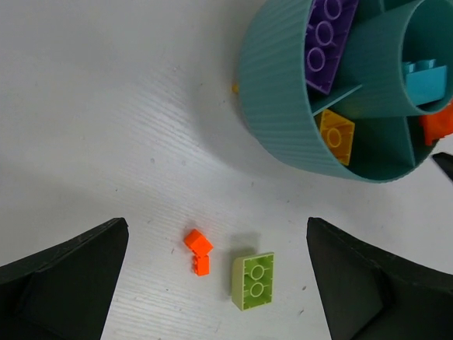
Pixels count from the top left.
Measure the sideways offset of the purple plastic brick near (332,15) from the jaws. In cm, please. Right: 7.1cm.
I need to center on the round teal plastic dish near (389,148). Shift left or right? Right.
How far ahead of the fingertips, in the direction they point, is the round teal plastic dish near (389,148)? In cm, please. About 8.7cm.
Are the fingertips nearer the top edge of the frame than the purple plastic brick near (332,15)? No.
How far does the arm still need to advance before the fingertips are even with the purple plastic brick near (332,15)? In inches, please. About 4.6in.
